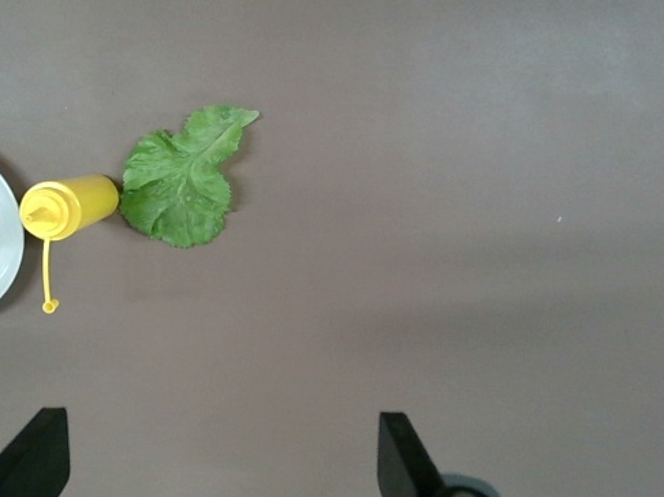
Horizontal alignment with the green lettuce leaf requires moving which way, left or right? Left!
Teleop check — nudging the hand 5 inches forward, would it still be short of the yellow squeeze bottle? Write 1 for yes and 0 for no. 1
What up/down adjustment of the end effector, in its own frame, centers it on the yellow squeeze bottle, in inches? A rough figure will do. Target offset 2 inches up.
Still short of the green lettuce leaf after the jaws advance 7.8 inches straight ahead? Write 1 for yes and 0 for no. 1
How far must the arm move sideways so the gripper is aligned with the yellow squeeze bottle, in inches? A rough figure will do. Roughly 5 inches to the left for the yellow squeeze bottle.
Along the gripper's own up/down axis, how far is the green lettuce leaf from the gripper's pointing line, in inches? A rough figure will do. 3 inches up in the tool frame.
